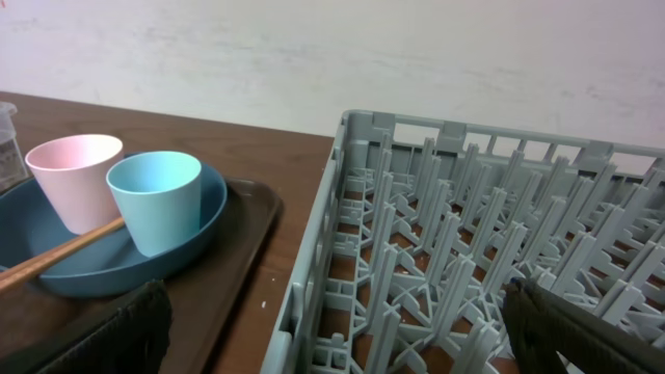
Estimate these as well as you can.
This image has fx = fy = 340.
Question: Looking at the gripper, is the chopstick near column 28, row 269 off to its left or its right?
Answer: left

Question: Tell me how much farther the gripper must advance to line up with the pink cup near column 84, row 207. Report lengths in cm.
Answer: 20.1 centimeters

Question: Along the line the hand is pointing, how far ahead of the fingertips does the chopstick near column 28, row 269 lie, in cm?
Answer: 11.1 centimeters

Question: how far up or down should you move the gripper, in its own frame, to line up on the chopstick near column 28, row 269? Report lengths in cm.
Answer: 7.6 centimeters down

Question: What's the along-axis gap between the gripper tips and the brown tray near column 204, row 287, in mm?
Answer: 165 millimeters

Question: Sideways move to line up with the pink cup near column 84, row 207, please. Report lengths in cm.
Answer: 22.9 centimeters left

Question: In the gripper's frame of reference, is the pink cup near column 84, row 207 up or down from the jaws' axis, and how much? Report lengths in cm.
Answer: 7.6 centimeters down

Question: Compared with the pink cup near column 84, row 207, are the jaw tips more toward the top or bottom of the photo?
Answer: bottom

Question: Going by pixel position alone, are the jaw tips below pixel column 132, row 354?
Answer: no

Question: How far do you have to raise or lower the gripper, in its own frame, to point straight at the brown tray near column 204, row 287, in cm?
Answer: 13.8 centimeters down

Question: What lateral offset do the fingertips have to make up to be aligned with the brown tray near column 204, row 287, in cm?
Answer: 11.4 centimeters left

